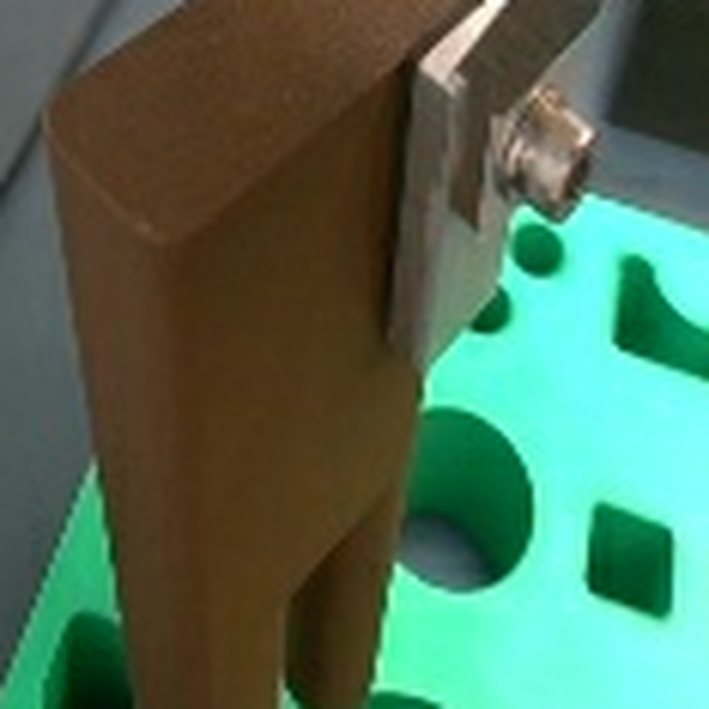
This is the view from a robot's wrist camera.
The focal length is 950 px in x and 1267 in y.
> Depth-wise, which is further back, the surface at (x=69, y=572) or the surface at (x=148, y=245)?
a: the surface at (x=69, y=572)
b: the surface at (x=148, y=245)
a
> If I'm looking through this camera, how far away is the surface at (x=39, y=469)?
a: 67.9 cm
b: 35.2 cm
b
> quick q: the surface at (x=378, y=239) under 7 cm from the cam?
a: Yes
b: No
b
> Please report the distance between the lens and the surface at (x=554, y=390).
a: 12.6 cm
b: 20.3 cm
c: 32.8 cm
c
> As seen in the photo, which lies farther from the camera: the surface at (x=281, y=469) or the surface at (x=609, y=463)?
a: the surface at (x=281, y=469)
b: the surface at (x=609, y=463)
b
